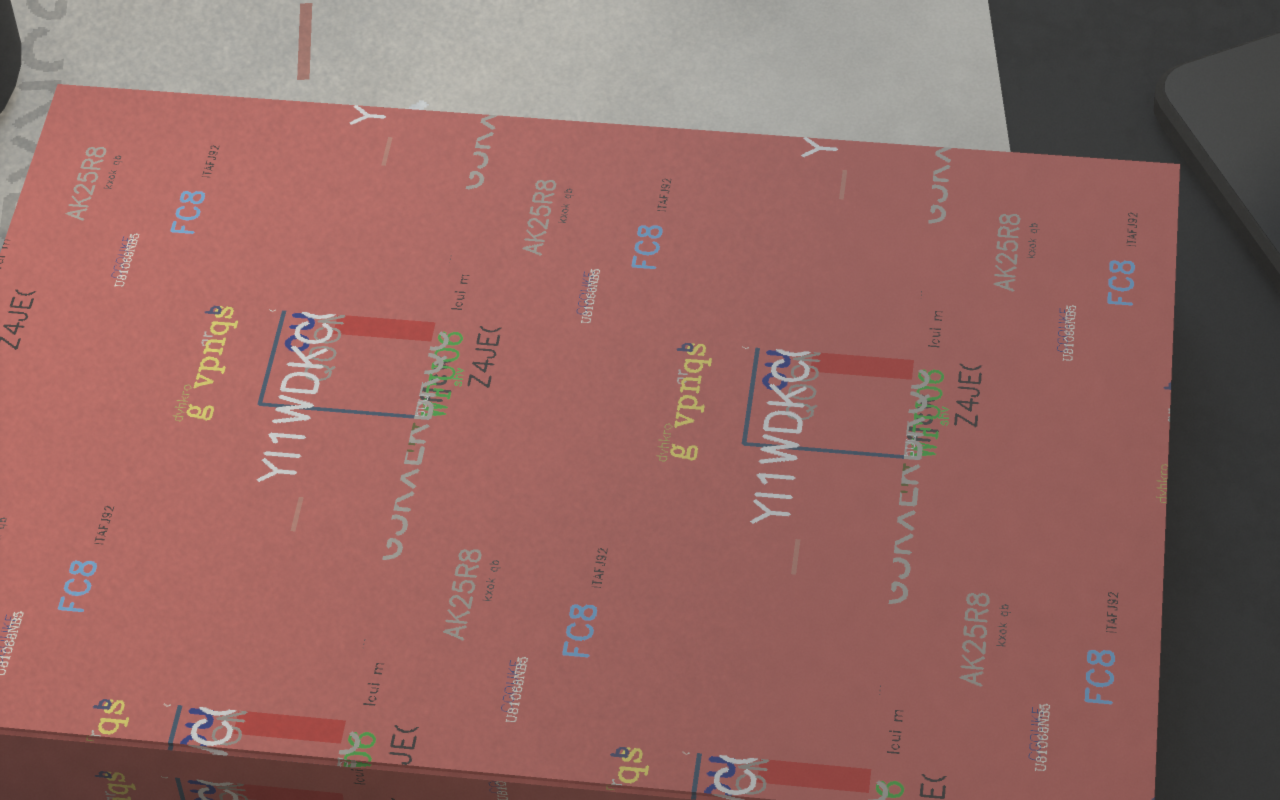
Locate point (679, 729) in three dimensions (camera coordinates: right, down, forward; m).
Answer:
(0.007, 0.062, 0.615)

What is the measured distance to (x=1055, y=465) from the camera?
0.651 metres

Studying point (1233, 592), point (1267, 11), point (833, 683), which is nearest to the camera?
point (833, 683)

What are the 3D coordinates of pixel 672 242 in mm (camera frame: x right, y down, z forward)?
(7, -33, 692)

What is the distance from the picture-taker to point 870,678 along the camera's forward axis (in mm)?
621

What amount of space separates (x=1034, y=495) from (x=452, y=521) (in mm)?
115

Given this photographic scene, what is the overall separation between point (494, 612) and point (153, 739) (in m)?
0.069

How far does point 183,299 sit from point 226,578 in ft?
0.243

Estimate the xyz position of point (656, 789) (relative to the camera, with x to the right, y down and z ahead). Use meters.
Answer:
(0.003, 0.072, 0.607)

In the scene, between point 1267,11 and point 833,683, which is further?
point 1267,11

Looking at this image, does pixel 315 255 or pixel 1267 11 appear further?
pixel 1267 11

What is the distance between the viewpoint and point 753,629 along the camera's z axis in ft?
2.064

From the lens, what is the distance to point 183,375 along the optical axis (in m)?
0.674

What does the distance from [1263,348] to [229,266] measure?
224mm

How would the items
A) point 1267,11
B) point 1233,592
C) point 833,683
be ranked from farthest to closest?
point 1267,11, point 1233,592, point 833,683

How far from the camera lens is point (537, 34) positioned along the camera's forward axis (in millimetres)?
782

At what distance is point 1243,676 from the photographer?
2.166 feet

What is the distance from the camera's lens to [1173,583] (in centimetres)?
67.5

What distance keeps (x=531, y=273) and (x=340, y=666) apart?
4.12 inches

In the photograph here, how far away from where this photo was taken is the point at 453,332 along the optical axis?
2.227ft

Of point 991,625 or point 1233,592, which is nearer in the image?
point 991,625

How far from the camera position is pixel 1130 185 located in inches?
27.48

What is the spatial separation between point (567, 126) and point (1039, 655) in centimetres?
16.9
